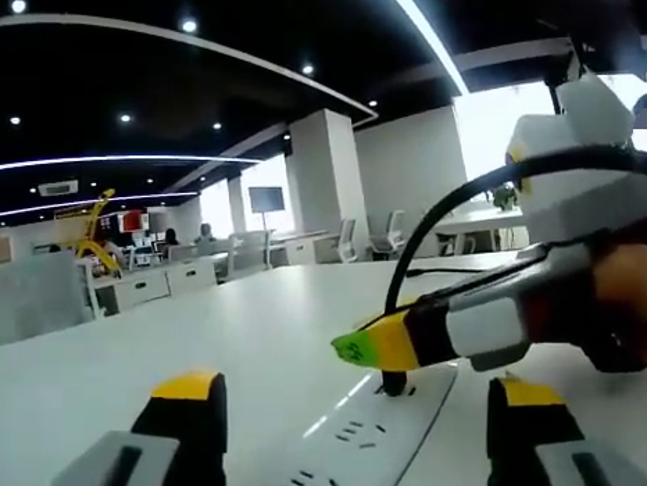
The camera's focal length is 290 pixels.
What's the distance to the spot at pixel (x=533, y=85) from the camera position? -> 3.01 m
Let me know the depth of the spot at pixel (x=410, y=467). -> 0.10 m
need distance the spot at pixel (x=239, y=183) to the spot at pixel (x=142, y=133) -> 2.54 m
